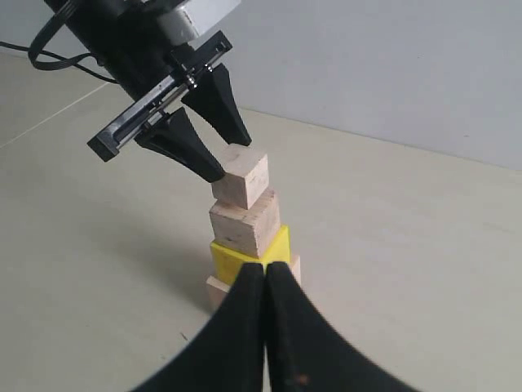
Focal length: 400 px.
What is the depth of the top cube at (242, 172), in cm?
36.7
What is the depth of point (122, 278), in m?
0.557
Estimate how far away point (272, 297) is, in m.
0.095
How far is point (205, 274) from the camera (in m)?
0.550
